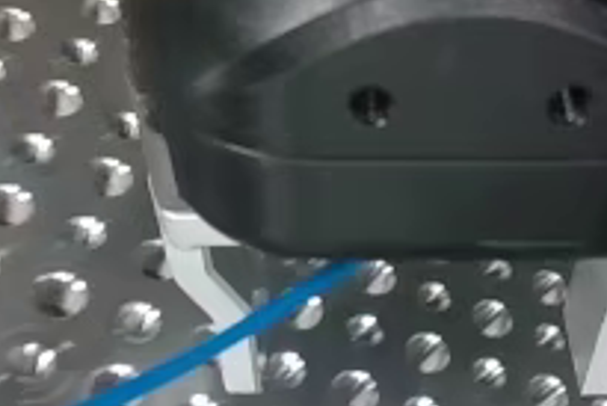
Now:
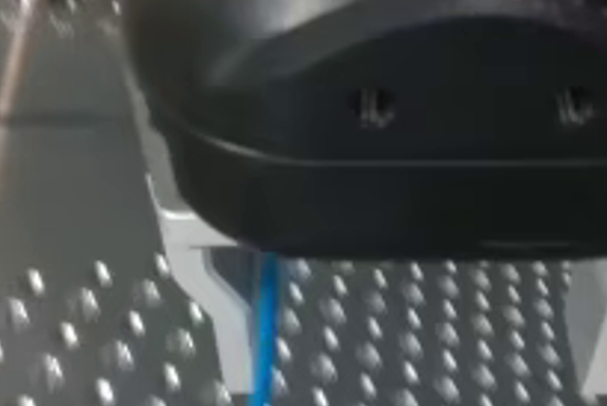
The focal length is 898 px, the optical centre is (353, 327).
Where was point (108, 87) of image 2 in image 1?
out of view
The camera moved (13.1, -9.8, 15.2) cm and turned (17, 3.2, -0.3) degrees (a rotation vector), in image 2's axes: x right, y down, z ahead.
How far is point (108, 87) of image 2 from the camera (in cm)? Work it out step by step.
Match in image 1: out of view, so can't triangulate
Estimated depth: about 32.8 cm
